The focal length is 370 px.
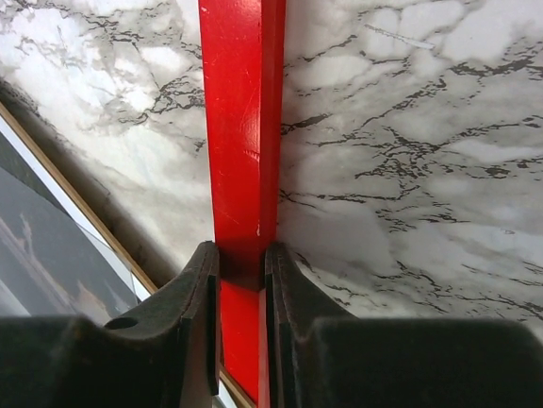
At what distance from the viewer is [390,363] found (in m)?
0.03

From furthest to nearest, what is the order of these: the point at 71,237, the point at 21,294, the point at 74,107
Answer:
the point at 21,294 > the point at 71,237 > the point at 74,107

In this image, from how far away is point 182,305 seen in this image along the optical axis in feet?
0.28

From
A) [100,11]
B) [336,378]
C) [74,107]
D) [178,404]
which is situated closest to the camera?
[336,378]

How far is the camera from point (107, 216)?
0.22 metres

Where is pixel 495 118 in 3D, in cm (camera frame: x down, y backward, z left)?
(-2.1, -9.2, -5.6)

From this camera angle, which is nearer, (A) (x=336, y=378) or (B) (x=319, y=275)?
(A) (x=336, y=378)

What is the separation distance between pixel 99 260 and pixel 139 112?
9.8cm

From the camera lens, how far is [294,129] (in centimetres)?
12.4

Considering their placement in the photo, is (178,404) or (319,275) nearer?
(178,404)

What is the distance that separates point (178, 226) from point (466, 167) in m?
0.13

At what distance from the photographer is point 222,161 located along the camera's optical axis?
11.7 cm

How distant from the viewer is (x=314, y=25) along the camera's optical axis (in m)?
0.10

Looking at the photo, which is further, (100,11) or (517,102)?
(100,11)

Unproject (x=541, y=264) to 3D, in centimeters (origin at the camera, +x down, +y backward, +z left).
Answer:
(1.7, -10.3, -7.5)

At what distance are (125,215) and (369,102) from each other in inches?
5.96

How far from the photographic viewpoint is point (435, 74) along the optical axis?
0.310ft

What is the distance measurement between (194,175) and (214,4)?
0.08m

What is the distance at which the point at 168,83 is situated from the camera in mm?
143

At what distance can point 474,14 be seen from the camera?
0.278 feet

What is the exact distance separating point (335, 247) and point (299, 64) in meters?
0.07

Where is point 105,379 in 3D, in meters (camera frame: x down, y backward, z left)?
(0.022, -0.046, 0.021)
